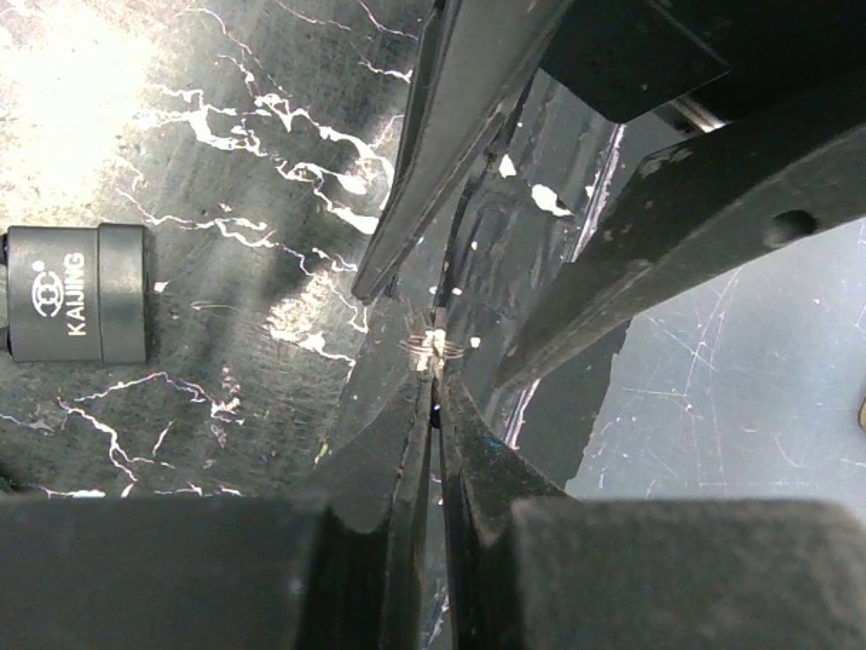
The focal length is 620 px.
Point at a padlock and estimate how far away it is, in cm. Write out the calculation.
Location: (74, 265)
Edge pixels: (14, 227), (14, 359)
Size in pixels = 359 - 227 = 132 px
Actual size ≈ 5.0 cm
Depth = focal length × actual size / size in pixels = 620 × 5.0 / 132 = 23.5 cm
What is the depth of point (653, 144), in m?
0.37
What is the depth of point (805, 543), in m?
0.03
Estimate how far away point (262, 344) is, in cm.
29.0
